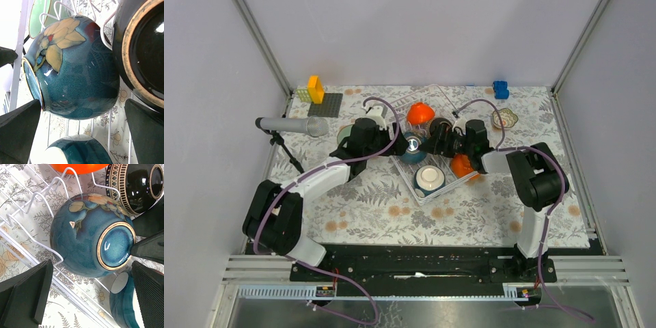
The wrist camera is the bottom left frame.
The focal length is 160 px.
The range from the camera to the teal blue bowl near (x=82, y=237) is seventeen centimetres.
The arm's lateral step to align the jaws with the teal blue bowl near (x=82, y=237) is one centimetre left.
The approach-axis offset between the TCP and the dish rack near (x=17, y=214) is twelve centimetres.
The lateral correction needed for the dish rack near (x=17, y=214) is to the left.
